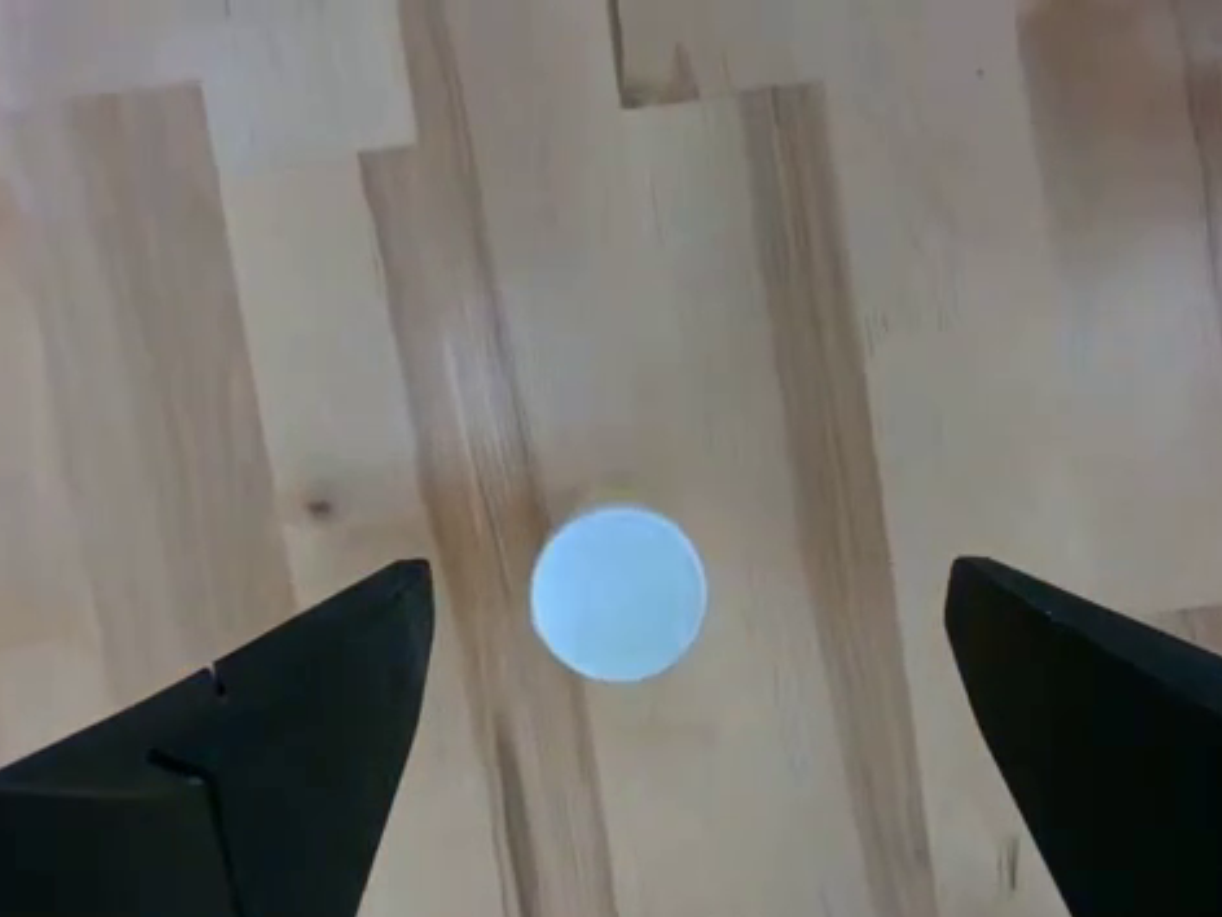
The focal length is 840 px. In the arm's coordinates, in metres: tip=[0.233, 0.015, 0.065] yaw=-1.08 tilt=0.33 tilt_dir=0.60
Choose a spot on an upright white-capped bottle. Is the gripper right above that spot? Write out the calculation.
Upright white-capped bottle: pixel (617, 594)
Where the gripper would land: (708, 581)
Offset right in the picture ≈ -0.013 m
Offset up in the picture ≈ -0.002 m
Picture right, in the arm's axes = (cos(yaw), sin(yaw)) = (cos(-1.08), sin(-1.08)) = (0.471, -0.882)
Picture up, in the arm's axes = (-sin(yaw), cos(yaw)) = (0.882, 0.471)
Move = offset right × picture right + offset up × picture up = -0.013 × (0.471, -0.882) + (-0.002) × (0.882, 0.471) = (-0.008, 0.011) m
New position = tip + move = (0.233, 0.015) + (-0.008, 0.011) = (0.225, 0.026) m
Distance to move = √((-0.008)² + 0.011²) = 0.014 m
Lined up (within 0.02 m)? 0.014 < 0.02, so yes
